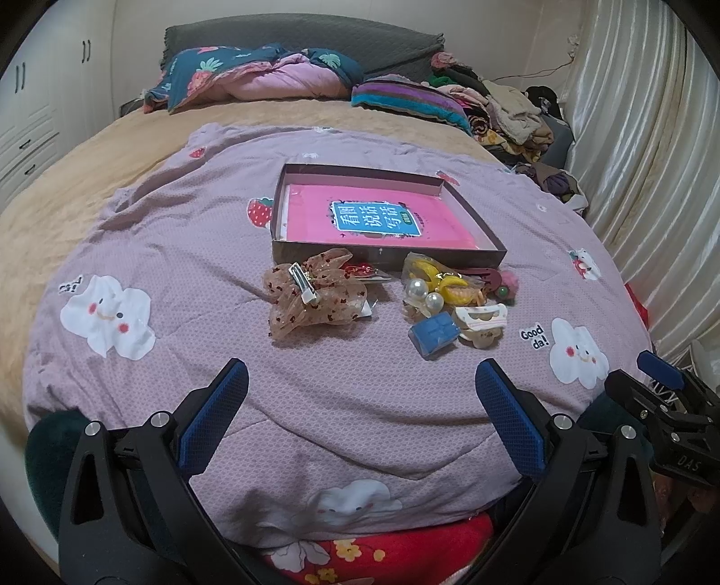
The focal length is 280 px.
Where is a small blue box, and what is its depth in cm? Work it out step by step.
Position in the image: (436, 332)
Edges: (425, 319), (443, 347)
Apparent size = √((443 − 425)² + (347 − 319)²) = 33 px
True size ≈ 3.2 cm
Depth = focal length × true size / apparent size = 280 × 3.2 / 33 = 27.2 cm
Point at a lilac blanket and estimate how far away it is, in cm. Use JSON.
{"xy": [351, 435], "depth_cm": 19.6}
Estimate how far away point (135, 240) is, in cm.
29.1
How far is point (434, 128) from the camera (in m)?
1.03
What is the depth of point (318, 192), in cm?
43.6
